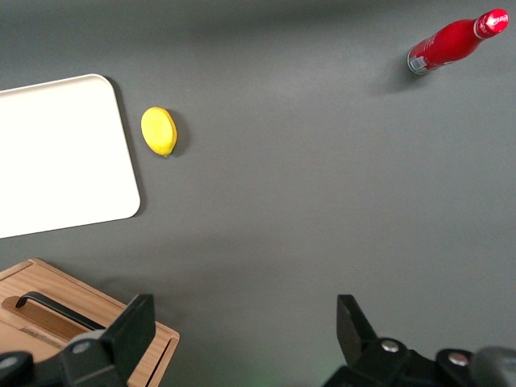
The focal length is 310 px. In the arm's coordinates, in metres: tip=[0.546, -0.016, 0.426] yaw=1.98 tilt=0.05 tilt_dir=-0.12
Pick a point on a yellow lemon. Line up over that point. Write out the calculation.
Yellow lemon: at (158, 126)
Going straight down, the gripper lands at: (263, 183)
Gap right in the picture: about -0.178 m
Gap up in the picture: about 0.105 m
Picture right, in the arm's axes = (cos(yaw), sin(yaw)) = (cos(1.98), sin(1.98)) = (-0.398, 0.917)
Picture up, in the arm's axes = (-sin(yaw), cos(yaw)) = (-0.917, -0.398)
Move = gap right * picture right + gap up * picture up = -0.178 * (-0.398, 0.917) + 0.105 * (-0.917, -0.398) = (-0.025, -0.205) m
Goal = tip + move = (0.546, -0.016) + (-0.025, -0.205) = (0.521, -0.221) m
Length of the move = sqrt((-0.025)^2 + (-0.205)^2) = 0.207 m
Lined up already (within 0.02 m)? 0.207 >= 0.02, so no
